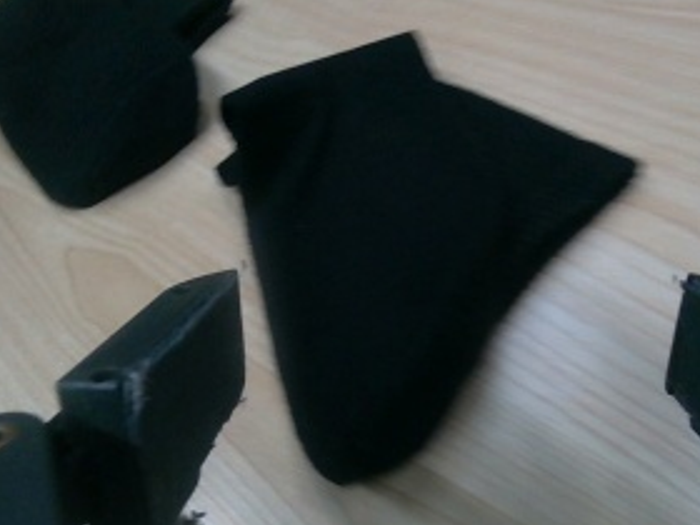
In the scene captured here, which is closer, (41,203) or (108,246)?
(108,246)

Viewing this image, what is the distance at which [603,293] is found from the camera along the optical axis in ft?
0.477

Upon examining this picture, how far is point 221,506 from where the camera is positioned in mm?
138

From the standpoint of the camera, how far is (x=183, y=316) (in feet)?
0.266

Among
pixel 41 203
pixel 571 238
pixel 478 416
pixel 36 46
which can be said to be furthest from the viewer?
pixel 36 46

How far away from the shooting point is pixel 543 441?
0.128 metres

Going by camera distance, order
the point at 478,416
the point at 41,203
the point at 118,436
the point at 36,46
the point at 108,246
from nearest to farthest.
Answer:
the point at 118,436 → the point at 478,416 → the point at 108,246 → the point at 41,203 → the point at 36,46

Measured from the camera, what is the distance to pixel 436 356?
0.144 m

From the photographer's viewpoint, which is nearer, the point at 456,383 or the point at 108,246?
the point at 456,383

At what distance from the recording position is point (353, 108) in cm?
20.6

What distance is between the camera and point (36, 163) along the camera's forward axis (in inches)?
9.05

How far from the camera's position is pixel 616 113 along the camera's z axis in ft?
0.595

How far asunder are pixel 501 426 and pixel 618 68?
0.466 feet

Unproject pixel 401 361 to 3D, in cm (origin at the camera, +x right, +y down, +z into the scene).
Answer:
(1.4, 2.6, 14.4)

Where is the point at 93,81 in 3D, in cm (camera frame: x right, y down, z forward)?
(-10.7, -7.7, 24.2)

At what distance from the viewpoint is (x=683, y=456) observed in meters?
0.118

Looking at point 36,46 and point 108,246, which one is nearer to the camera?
point 108,246

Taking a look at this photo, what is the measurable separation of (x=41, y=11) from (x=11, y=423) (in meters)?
0.252

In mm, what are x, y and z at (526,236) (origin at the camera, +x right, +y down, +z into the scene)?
(53, -8, 158)

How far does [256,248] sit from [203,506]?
7.8 centimetres

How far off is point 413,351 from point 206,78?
0.166m

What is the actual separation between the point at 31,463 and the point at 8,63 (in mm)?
242

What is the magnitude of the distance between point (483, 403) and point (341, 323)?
45mm
